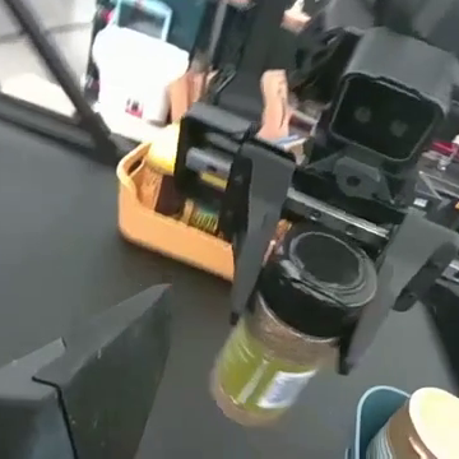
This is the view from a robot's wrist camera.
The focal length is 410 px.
Input: To make 'the spice jar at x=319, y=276 is ___ the camera than the yellow lid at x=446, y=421' false, which would you put in the blank, farther from or closer to?
Output: Farther from.
Input: To turn away from the spice jar, should the wrist camera pan right or left?
Output: Left.
Input: If the camera faces along -z, as in OpenGL, which would have the larger z coordinate, the yellow lid or the spice jar?
Output: The spice jar.
Input: If the camera image were mistakenly flipped horizontally, would the yellow lid appear to the left or right of the gripper?
Output: Left.
Input: After a 90-degree clockwise rotation of the image, is the yellow lid positioned below or above the spice jar?
Output: Below.
